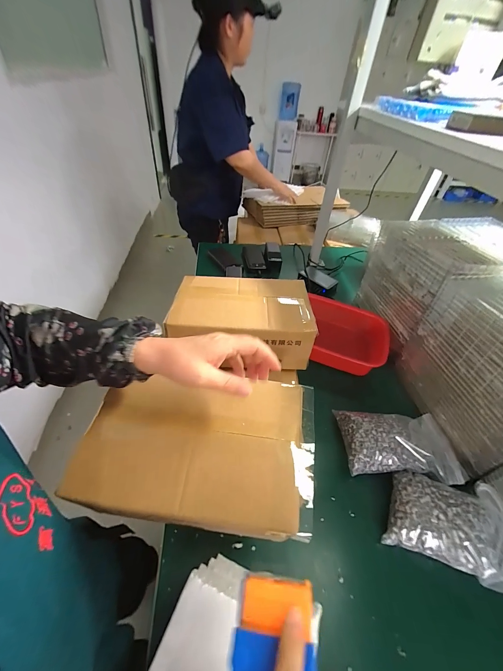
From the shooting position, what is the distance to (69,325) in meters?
0.280

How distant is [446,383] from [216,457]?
504 mm

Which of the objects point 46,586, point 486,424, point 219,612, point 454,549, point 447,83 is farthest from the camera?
point 447,83

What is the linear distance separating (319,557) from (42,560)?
1.278 ft

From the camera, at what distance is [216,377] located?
10.21 inches

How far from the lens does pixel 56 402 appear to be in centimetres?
141.8

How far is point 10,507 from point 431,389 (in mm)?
689

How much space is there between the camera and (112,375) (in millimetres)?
270

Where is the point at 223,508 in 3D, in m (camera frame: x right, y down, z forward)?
(-0.029, 0.178, 0.273)

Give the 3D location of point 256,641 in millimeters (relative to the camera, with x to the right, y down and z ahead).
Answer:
(3, 225, 195)

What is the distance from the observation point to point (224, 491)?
11.03 inches

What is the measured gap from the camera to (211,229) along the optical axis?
4.737 feet

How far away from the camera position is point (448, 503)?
43.1cm

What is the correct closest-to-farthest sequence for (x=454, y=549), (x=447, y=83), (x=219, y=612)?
(x=219, y=612) < (x=454, y=549) < (x=447, y=83)

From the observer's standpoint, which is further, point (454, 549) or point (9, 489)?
point (454, 549)

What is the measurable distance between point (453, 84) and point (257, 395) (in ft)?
3.179

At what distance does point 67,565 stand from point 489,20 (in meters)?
1.348

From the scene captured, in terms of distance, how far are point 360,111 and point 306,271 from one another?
477 millimetres

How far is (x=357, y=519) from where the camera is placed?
464mm

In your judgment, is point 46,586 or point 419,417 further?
point 419,417

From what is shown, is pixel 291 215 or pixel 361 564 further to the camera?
pixel 291 215

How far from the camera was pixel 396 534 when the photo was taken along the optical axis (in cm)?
42.7

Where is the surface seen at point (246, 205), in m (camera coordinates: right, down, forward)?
(-0.028, -0.706, 1.445)
